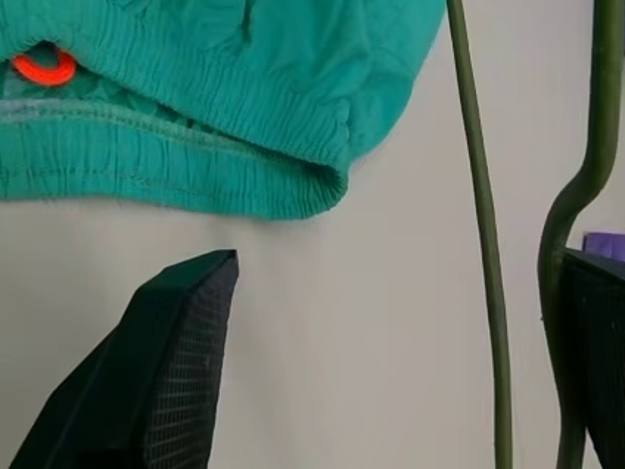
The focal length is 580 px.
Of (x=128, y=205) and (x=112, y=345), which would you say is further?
(x=128, y=205)

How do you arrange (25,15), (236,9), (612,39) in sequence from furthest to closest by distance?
(236,9) > (25,15) > (612,39)

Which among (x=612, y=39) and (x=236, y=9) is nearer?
(x=612, y=39)

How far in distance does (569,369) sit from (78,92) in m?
0.155

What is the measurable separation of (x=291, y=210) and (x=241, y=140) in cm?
3.2

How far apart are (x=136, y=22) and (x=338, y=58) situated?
75 millimetres

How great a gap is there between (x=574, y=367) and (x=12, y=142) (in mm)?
151

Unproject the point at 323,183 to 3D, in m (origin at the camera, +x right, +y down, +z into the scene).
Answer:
(0.005, -0.020, 0.225)

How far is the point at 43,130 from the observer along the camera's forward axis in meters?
0.167

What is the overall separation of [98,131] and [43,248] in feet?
0.124

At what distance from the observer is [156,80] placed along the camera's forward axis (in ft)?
0.618

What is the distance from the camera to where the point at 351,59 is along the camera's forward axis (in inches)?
8.66

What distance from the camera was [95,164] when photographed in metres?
0.176

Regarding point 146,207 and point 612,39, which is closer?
point 612,39

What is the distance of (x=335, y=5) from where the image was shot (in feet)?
0.722

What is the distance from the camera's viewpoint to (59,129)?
169 mm

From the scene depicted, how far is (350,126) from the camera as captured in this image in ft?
0.786

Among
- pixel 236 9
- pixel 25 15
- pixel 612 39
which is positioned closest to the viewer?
pixel 612 39

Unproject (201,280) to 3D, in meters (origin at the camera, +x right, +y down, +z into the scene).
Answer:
(-0.015, 0.006, 0.082)

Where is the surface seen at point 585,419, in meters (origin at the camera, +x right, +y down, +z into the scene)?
(0.041, 0.028, 0.087)

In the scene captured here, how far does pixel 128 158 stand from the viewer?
0.184 m

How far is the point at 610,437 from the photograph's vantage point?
0.077 m

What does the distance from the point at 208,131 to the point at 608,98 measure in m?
0.159
